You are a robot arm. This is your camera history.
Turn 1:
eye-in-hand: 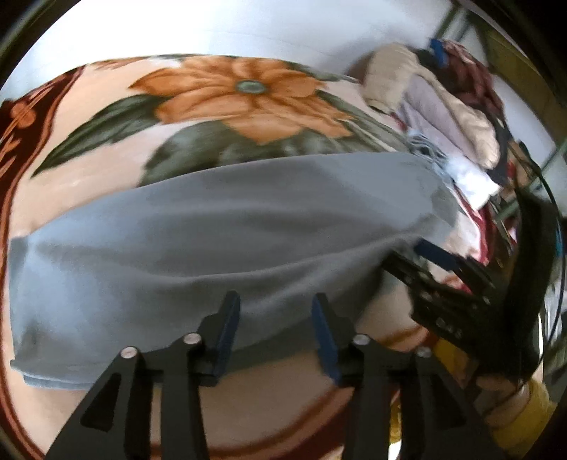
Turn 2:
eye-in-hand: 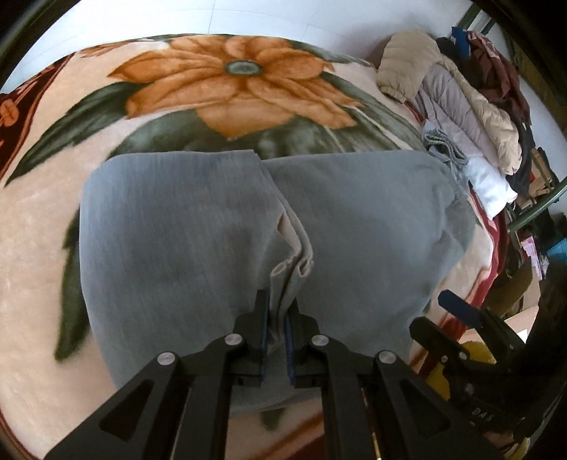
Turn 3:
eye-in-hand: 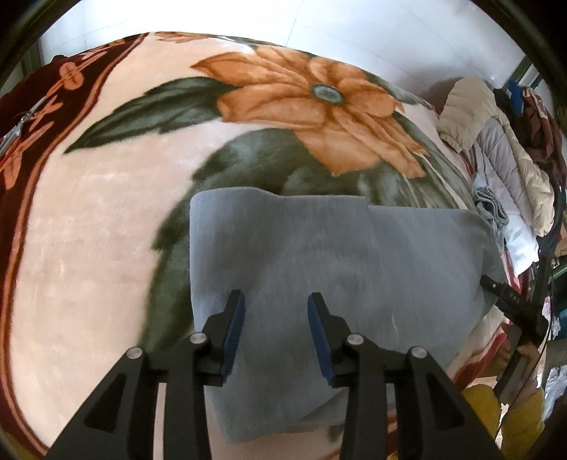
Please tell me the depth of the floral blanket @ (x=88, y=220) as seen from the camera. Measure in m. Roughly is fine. 0.13
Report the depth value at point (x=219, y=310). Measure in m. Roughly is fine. 0.12
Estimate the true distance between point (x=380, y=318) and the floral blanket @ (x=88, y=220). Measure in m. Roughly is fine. 0.26
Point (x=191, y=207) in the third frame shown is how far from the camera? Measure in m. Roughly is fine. 0.14
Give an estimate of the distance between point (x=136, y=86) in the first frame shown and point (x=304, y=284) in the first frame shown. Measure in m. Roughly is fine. 0.47
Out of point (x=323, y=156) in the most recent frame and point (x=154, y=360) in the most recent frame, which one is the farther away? point (x=323, y=156) in the most recent frame
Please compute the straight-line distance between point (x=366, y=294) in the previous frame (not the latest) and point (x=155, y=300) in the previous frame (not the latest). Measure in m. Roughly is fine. 0.15
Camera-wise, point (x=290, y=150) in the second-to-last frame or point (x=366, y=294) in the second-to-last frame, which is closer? point (x=366, y=294) in the second-to-last frame
